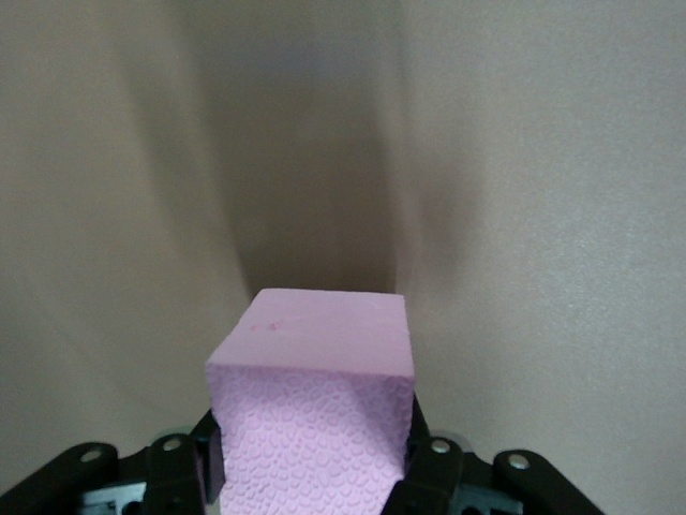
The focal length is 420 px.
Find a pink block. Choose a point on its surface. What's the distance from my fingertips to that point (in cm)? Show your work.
Where the fingertips would meet: pixel (320, 419), depth ≈ 16.4 cm
Pink block: pixel (311, 378), depth ≈ 11.8 cm
Forward = object depth - fingertip depth = 11.8 - 16.4 = -4.6 cm
Right of the fingertips ≈ 0.0 cm
Down from the fingertips ≈ -2.9 cm
Straight-line distance = √(forward² + right² + down²) = √((-4.6)² + 0.0² + (-2.9)²) = 5.4 cm
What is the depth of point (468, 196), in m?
0.163
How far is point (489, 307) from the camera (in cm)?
17.8
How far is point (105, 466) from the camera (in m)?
0.103
